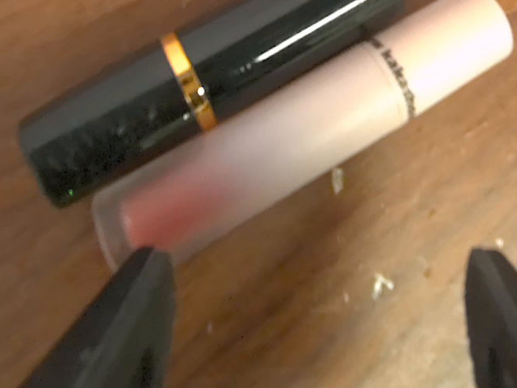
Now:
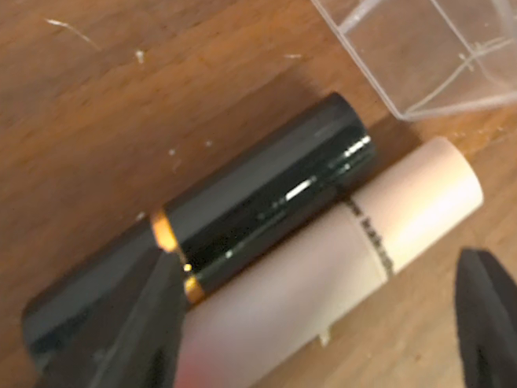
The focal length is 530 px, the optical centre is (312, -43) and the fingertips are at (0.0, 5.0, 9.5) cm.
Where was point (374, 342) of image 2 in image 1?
[388, 194]
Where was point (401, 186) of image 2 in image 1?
[428, 28]
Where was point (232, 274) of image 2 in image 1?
[247, 103]
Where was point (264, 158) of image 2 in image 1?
out of view
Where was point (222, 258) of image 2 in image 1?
[238, 89]
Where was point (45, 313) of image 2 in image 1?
[43, 125]
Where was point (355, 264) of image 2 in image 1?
[378, 101]
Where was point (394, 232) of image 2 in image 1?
[421, 72]
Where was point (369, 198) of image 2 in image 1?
[394, 38]
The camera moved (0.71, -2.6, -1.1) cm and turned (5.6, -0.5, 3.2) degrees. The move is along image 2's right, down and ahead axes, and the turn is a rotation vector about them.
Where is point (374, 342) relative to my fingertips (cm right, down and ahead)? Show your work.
Match in image 1: (388, 194)
Lens distortion: small, but non-square pixels can throw off triangulation
Depth by eye ≈ 12.9 cm
Right of the camera ≈ 1.5 cm
Down from the camera ≈ 8.7 cm
From the fingertips = (right, down, depth) - fingertips = (1.5, 8.7, 12.9) - (0.0, 5.0, 9.5) = (1.5, 3.7, 3.4) cm
Is that point where the fingertips would close? no
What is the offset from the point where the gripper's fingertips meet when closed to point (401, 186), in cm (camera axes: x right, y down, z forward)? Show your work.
Match in image 1: (428, 28)
Lens distortion: small, but non-square pixels can throw off triangulation
Depth by eye ≈ 12.3 cm
Right of the camera ≈ 2.0 cm
Down from the camera ≈ 4.9 cm
From the fingertips = (right, down, depth) - fingertips = (2.0, 4.9, 12.3) - (0.0, 5.0, 9.5) = (2.0, -0.1, 2.8) cm
Is that point where the fingertips would close? no
